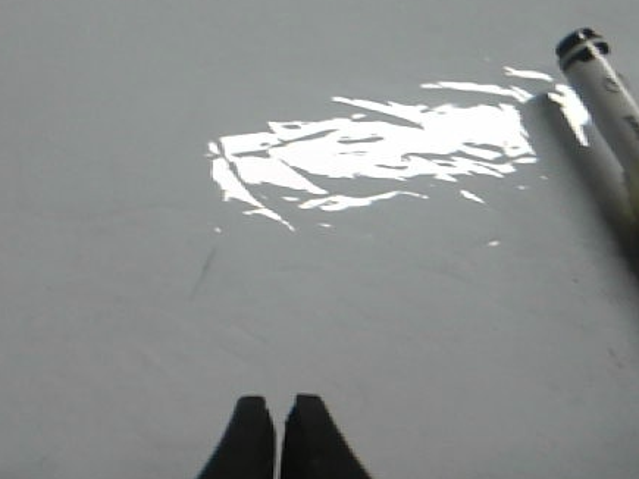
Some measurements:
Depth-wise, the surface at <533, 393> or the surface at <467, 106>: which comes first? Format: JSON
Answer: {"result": "surface at <533, 393>"}
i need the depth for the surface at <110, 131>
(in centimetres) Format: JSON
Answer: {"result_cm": 21.8}
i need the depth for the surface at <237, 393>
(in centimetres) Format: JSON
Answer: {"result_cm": 19.4}
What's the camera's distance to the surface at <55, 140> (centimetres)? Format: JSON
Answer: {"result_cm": 21.5}
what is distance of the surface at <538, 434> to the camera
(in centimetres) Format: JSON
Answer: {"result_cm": 19.9}
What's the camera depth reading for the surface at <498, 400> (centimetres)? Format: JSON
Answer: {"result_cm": 20.1}
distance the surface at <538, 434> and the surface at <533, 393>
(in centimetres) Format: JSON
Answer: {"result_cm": 1.1}
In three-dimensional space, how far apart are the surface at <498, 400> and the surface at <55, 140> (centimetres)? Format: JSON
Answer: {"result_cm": 14.9}
